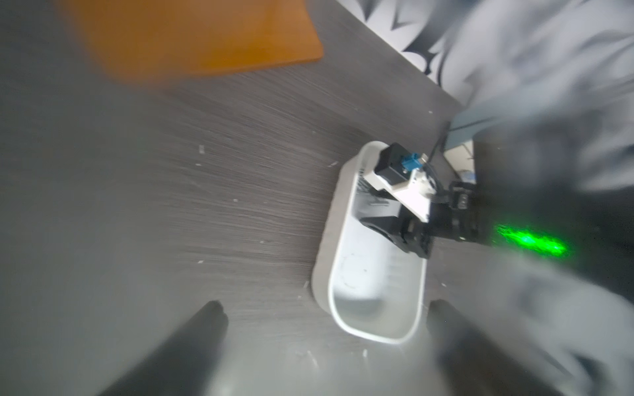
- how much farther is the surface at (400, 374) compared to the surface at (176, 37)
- Roughly 8.3 cm
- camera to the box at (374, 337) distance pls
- Roughly 26.9 cm
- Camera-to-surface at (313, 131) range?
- Roughly 34.8 cm
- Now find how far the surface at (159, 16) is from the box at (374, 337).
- Roughly 43.9 cm
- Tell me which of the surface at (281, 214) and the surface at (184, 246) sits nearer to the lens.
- The surface at (184, 246)
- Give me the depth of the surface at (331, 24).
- Roughly 41.7 cm
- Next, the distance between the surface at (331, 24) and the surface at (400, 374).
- Roughly 57.8 cm
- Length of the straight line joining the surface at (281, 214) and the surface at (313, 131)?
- Roughly 13.5 cm
